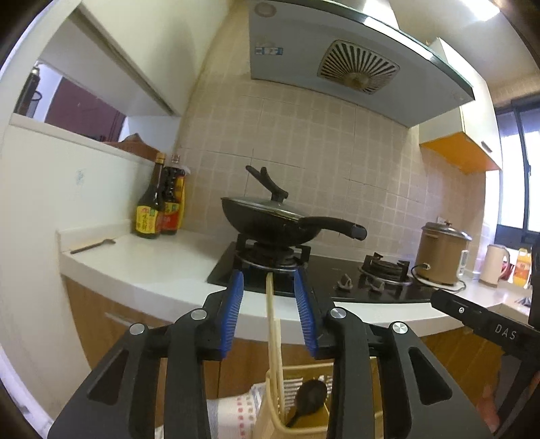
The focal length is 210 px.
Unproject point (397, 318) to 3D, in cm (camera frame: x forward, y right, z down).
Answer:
(32.9, 25.9, 19.2)

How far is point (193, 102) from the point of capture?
2.647ft

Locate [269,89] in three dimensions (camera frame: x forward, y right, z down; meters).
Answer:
(0.822, -0.002, -0.622)

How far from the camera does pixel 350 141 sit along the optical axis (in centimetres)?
86.8

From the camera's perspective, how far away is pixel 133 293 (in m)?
0.284

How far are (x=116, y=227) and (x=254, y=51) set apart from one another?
0.794m

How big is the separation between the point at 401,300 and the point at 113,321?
66.3 centimetres

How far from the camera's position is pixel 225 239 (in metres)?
0.811

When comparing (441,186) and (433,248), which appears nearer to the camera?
(433,248)

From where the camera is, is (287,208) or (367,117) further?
(367,117)

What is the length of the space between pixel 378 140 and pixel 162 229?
1036 mm

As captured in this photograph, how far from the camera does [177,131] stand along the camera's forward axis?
79.3 centimetres

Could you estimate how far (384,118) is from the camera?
0.863 meters

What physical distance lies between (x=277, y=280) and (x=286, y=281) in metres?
0.022

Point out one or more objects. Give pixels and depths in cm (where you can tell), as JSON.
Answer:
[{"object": "chopsticks", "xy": [272, 334]}, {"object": "fork", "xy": [92, 246], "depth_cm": 36.7}]

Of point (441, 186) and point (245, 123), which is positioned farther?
point (441, 186)

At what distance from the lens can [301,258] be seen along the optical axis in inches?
24.67

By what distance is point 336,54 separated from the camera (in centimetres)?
56.1
